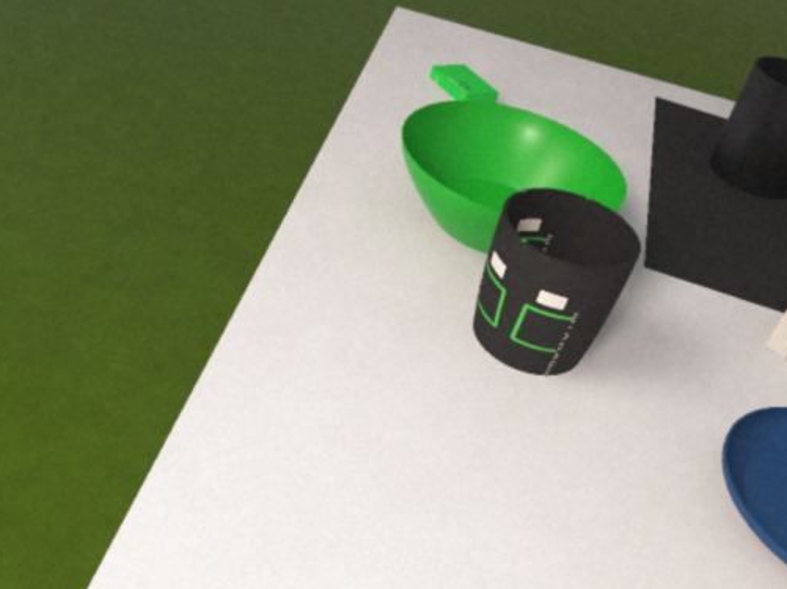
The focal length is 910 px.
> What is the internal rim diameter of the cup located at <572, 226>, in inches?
3.0
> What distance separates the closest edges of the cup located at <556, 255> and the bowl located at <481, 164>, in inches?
0.4
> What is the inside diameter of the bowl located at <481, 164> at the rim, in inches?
6.4
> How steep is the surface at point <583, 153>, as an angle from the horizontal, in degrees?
68
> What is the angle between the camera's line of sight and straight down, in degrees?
54
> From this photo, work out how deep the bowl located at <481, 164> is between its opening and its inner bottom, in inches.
2.0
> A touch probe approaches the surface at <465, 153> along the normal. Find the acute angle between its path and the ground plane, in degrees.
37
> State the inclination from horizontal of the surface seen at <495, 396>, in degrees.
0
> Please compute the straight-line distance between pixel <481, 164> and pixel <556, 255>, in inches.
6.3
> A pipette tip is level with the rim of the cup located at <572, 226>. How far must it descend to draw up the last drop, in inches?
3.0
